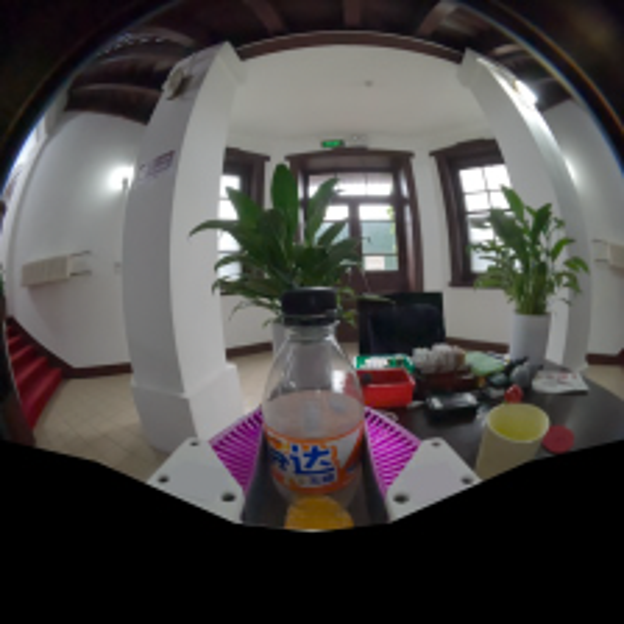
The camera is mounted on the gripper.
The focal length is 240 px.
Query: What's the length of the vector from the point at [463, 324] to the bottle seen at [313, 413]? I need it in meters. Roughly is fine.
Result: The distance is about 3.66m.
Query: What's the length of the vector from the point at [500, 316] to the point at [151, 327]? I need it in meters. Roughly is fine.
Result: The distance is about 3.63m.
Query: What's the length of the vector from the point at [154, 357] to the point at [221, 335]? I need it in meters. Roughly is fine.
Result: The distance is about 0.46m.
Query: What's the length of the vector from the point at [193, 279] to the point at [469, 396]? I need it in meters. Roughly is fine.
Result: The distance is about 1.26m.
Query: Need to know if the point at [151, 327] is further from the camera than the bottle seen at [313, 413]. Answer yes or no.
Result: Yes.
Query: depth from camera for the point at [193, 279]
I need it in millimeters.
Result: 1162mm from the camera.
